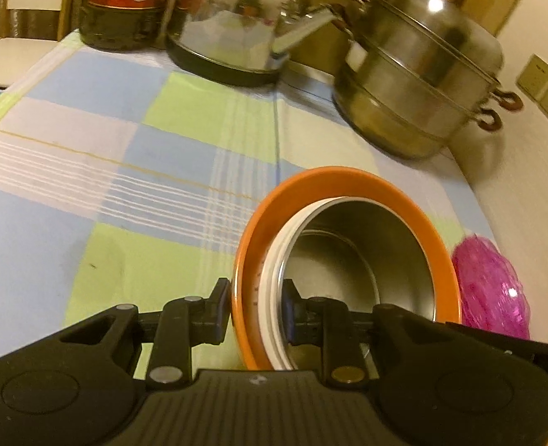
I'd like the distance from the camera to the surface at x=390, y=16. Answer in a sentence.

The depth of the surface at x=390, y=16 is 0.370 m.

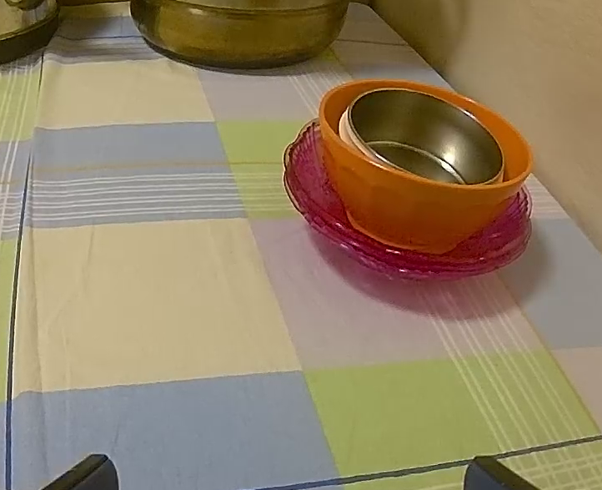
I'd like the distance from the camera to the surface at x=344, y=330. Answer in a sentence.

The depth of the surface at x=344, y=330 is 0.392 m.

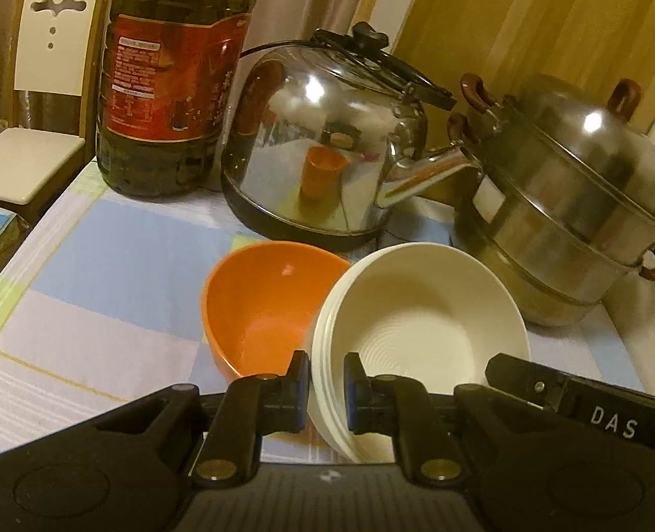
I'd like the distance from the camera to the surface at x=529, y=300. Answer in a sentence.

The depth of the surface at x=529, y=300 is 0.420 m.

